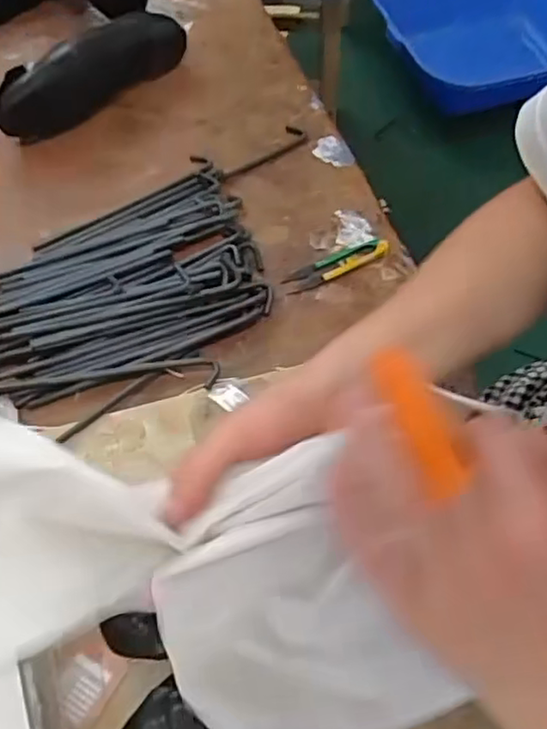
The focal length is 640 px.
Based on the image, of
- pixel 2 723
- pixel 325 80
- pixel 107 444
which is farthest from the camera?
pixel 325 80

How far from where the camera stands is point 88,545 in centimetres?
30.0

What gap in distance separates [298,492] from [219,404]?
0.233 meters

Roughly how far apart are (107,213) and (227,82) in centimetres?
23.4

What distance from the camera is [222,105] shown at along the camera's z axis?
0.735 m

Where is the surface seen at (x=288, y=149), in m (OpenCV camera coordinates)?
(0.015, -0.230, 0.690)

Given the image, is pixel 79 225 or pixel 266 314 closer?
pixel 266 314

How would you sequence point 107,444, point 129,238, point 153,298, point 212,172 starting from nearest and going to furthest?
point 107,444 < point 153,298 < point 129,238 < point 212,172

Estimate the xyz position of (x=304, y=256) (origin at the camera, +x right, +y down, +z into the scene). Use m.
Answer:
(0.028, -0.100, 0.595)

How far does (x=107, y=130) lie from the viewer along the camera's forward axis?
2.310ft

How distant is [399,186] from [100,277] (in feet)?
4.527

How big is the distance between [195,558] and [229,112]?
581 mm

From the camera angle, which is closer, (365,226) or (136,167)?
(365,226)

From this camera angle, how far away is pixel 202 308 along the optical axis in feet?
1.799

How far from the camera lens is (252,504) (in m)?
0.287

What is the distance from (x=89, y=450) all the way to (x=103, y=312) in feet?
0.408

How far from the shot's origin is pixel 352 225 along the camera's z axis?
2.007 ft

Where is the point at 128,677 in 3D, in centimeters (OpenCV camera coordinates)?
(-9.4, 20.3, 41.0)

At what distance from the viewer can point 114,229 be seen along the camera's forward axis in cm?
61.8

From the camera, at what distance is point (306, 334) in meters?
0.553

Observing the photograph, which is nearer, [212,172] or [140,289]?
[140,289]

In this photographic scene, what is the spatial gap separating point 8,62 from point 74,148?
189mm

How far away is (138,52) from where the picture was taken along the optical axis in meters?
0.706
